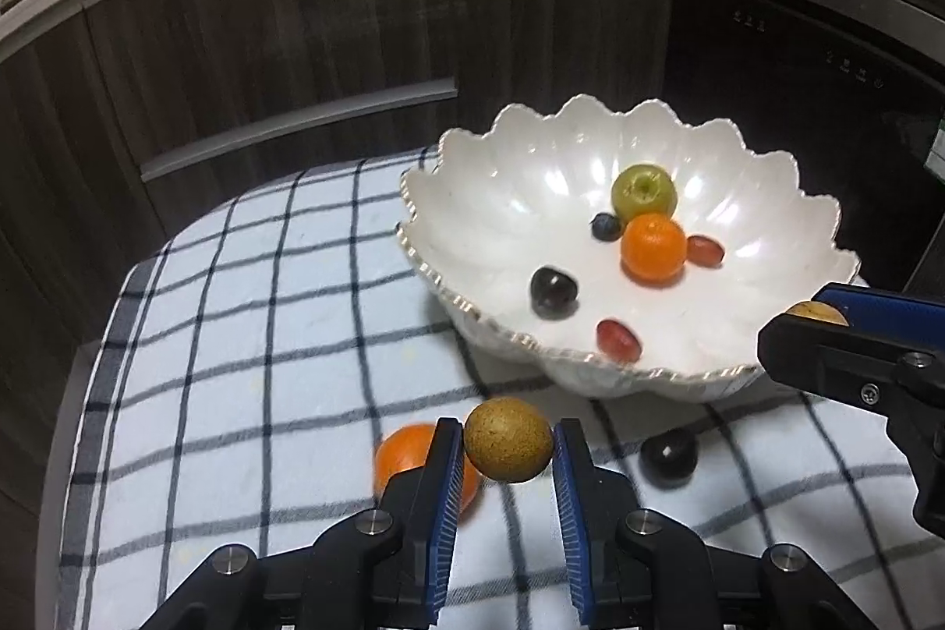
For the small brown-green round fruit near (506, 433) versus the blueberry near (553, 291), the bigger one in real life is the blueberry.
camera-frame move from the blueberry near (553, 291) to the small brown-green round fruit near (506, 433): 3 cm to the left, 4 cm down and 16 cm back
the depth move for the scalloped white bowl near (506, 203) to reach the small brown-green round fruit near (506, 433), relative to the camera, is closer
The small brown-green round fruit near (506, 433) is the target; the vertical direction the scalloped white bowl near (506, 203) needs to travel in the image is down.
